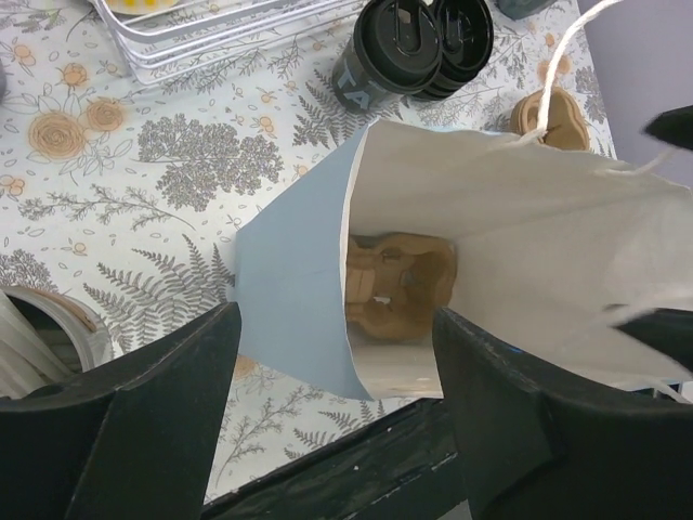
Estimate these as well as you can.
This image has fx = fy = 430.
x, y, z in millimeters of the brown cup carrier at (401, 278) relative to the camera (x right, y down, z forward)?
(66, 16, 447)
